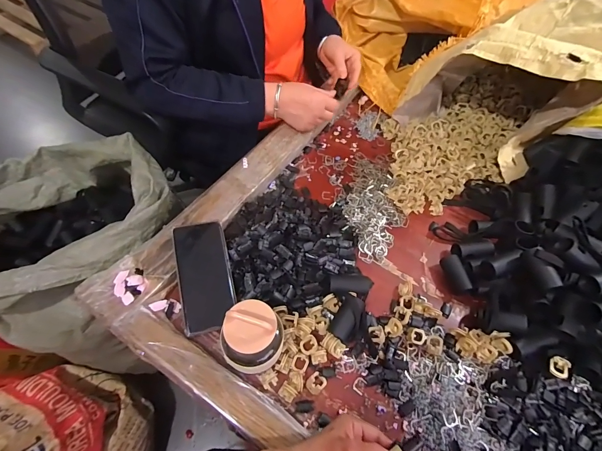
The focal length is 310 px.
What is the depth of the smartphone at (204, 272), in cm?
47.4
